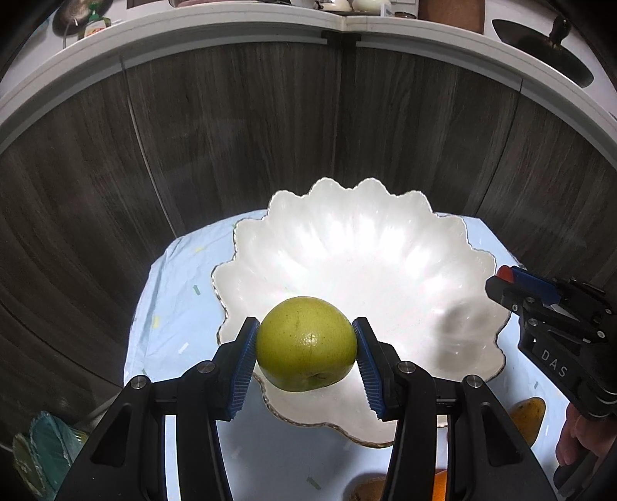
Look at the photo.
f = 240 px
1. The desk seen at (181,293) and the green round fruit seen at (307,344): which one is nearer to the camera?
green round fruit
2. The point at (418,96) and the point at (335,283): which one is nearer to the camera?
point at (335,283)
3. The point at (280,181) and the point at (146,145): which one is nearer to the camera?
point at (146,145)
4. The point at (153,245) and the point at (176,291): which one is nearer to the camera?
point at (176,291)
5. What's the z-distance of the white scalloped bowl seen at (347,247) from the camera (inches)? A rough figure will do.
11
6. Let me know the depth of the point at (277,227). I need it in inches. A rough figure will do.
10
